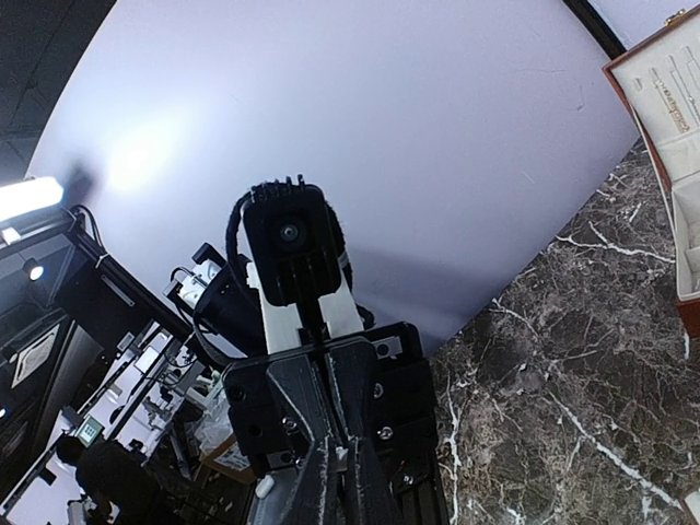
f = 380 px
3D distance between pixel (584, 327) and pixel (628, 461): 7.8 in
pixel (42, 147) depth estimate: 24.6 in
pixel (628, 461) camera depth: 9.5 in
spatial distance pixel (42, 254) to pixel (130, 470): 71.9 in
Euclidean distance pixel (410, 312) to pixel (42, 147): 34.5 in
